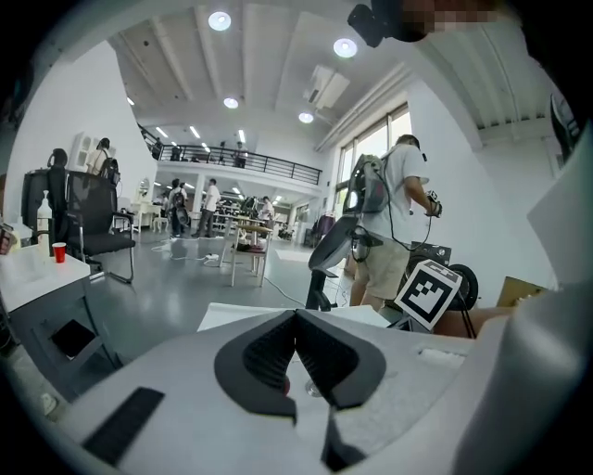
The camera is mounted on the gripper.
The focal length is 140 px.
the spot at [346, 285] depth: 219 centimetres
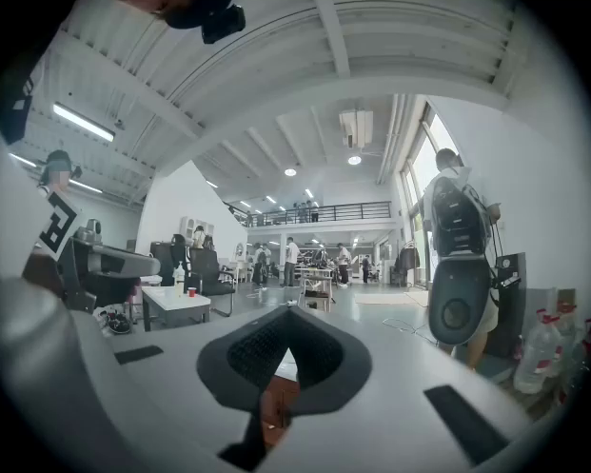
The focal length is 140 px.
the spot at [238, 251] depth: 550 centimetres
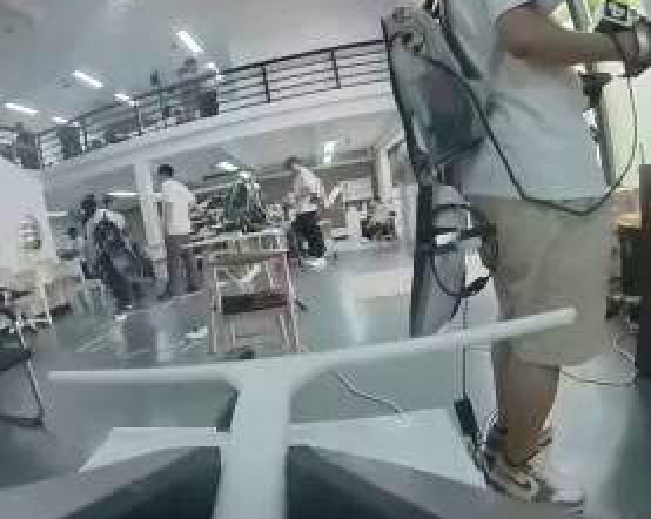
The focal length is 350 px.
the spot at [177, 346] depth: 252 centimetres
